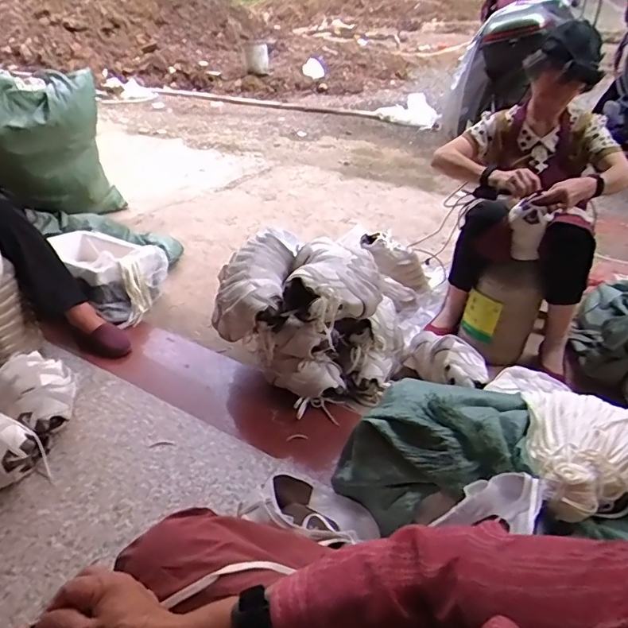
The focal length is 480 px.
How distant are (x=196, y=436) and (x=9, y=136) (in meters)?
1.462

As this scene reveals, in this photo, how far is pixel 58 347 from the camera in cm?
135.9

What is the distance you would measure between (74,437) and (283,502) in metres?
0.528

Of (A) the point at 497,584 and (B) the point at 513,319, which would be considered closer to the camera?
(A) the point at 497,584

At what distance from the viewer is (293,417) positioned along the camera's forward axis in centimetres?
117.9

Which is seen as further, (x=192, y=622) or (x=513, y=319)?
(x=513, y=319)

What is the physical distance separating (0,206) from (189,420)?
2.328 ft

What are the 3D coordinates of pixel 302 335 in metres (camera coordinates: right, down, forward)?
(-0.028, 0.051, 1.159)

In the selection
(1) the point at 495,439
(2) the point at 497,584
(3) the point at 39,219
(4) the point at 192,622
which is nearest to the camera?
(2) the point at 497,584

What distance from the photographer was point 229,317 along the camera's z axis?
115.0 cm

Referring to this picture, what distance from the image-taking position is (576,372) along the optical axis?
57.57 inches

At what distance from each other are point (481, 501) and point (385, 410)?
21.9cm

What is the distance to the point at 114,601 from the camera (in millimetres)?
392

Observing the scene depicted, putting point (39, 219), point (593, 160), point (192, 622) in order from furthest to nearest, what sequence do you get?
1. point (39, 219)
2. point (593, 160)
3. point (192, 622)

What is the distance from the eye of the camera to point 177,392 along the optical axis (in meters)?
1.331

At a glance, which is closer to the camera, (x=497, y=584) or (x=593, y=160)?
(x=497, y=584)

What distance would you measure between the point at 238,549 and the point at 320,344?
26.41 inches

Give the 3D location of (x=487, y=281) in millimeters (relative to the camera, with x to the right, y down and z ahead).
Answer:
(507, -96, 1402)

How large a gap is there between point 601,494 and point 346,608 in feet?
1.937

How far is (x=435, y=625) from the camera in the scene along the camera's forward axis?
34.3 centimetres

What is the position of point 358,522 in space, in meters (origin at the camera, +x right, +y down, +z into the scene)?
(0.087, 0.402, 0.926)

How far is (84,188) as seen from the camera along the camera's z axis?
2080 millimetres

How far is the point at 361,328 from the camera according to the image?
47.15 inches
